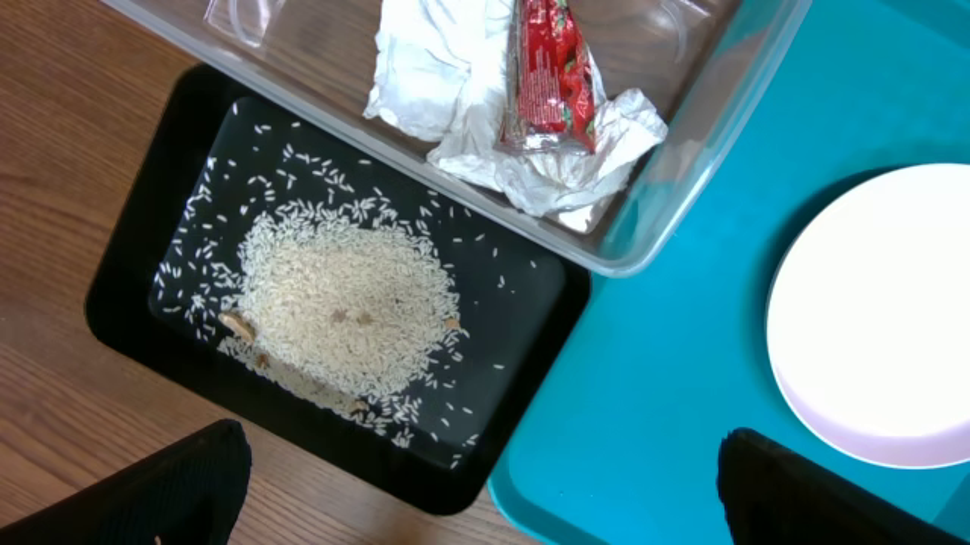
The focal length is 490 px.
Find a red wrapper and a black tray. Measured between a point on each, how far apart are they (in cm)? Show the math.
Red wrapper: pixel (547, 126), depth ≈ 26.9 cm
Black tray: pixel (413, 471), depth ≈ 33.3 cm
Offset across the image ≈ 23.0 cm
Depth offset = 33.3 - 26.9 = 6.4 cm
Straight-line distance = √(offset across the image² + depth offset²) = √(23.0² + 6.4²) = 23.9 cm
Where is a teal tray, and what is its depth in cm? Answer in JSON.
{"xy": [658, 380], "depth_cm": 32.7}
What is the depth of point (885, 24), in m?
0.295
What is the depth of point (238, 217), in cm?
32.5
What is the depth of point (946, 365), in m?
0.315
